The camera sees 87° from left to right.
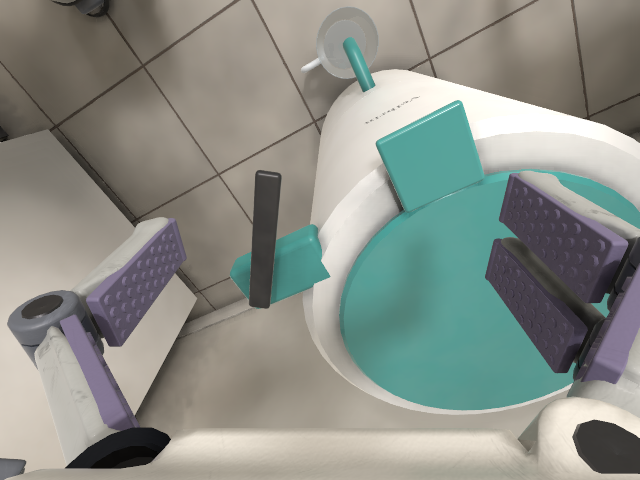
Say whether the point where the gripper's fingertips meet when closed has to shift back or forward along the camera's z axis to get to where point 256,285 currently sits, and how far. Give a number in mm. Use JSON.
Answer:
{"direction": "forward", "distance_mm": 139}

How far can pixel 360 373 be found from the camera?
36.1 centimetres

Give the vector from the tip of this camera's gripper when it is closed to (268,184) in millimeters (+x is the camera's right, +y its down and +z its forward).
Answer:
(-41, -35, 97)

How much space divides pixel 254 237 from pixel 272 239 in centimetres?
1.3

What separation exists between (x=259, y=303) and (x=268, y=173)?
112mm

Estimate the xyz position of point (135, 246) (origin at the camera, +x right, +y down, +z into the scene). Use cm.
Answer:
(-6.0, 0.2, 10.9)

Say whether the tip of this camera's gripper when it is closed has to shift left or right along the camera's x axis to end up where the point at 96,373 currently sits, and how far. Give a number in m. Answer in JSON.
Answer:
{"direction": "left", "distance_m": 0.050}

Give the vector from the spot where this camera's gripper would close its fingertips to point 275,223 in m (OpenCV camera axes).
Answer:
(-0.038, -0.009, 0.112)

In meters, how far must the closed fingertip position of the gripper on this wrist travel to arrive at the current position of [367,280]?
0.161

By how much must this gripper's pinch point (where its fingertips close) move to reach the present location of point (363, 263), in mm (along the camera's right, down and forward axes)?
(30, 22, 145)

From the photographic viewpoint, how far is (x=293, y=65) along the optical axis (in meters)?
0.789

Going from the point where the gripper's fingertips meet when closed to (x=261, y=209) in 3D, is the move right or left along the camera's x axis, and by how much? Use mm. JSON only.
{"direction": "left", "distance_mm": 47}

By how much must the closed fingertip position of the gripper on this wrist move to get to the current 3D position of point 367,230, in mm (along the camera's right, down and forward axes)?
(33, -5, 146)

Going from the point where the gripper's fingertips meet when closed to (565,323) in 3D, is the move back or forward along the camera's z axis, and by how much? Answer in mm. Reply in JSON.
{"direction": "back", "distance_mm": 39}

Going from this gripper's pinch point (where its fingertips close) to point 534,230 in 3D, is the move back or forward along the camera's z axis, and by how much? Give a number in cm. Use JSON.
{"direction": "back", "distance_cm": 2.7}

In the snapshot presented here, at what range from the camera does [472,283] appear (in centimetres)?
28.2

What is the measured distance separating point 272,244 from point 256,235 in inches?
0.53

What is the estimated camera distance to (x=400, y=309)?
0.979 feet

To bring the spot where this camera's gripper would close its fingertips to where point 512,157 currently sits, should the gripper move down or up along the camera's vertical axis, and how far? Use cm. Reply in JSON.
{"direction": "up", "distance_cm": 5.7}

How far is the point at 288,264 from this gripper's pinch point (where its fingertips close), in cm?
17.0
